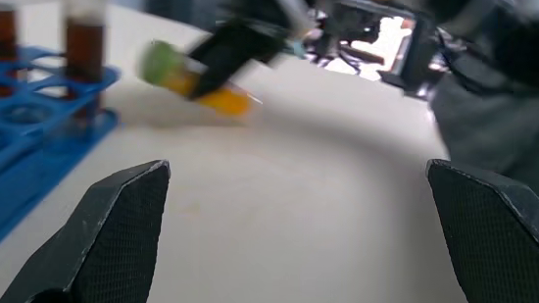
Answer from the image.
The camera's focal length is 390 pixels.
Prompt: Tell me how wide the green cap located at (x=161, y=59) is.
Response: roughly 1.0 in

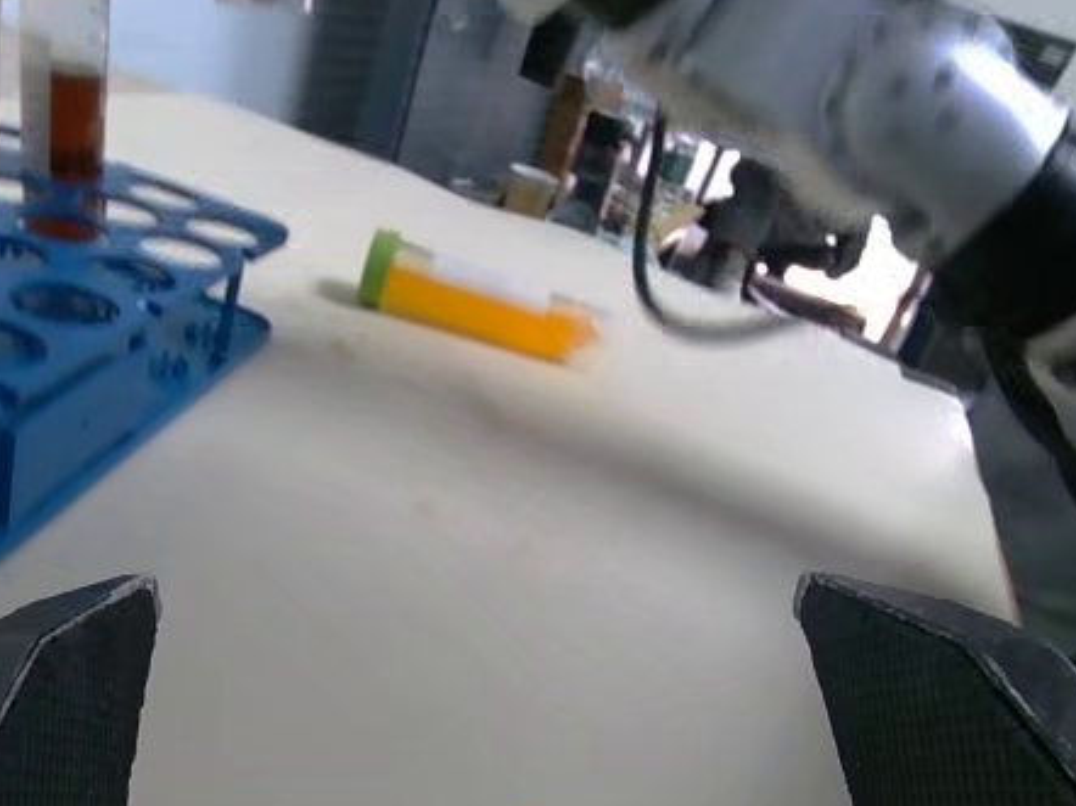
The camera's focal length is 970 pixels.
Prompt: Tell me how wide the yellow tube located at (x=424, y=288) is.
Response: roughly 1.2 in

